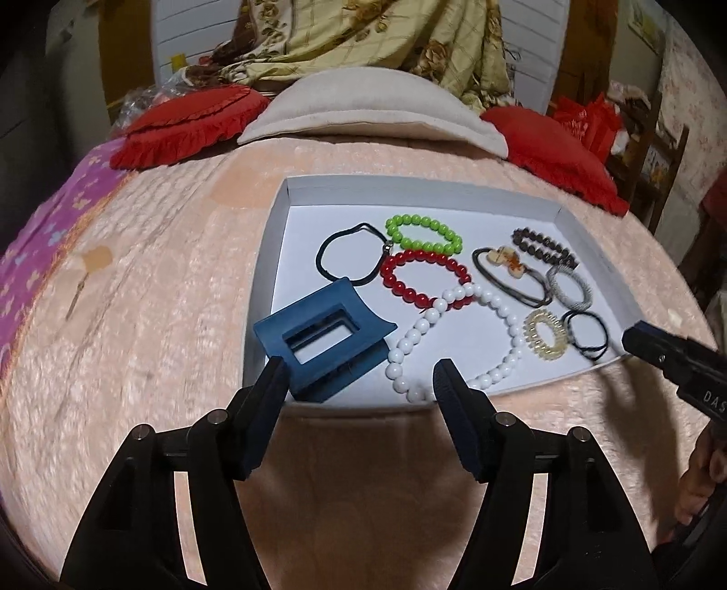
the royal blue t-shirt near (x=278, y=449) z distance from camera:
Not found
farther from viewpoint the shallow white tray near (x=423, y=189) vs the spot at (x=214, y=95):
The spot at (x=214, y=95)
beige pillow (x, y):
(x=363, y=108)
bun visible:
False
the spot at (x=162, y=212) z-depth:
257 mm
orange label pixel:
No orange label in this image
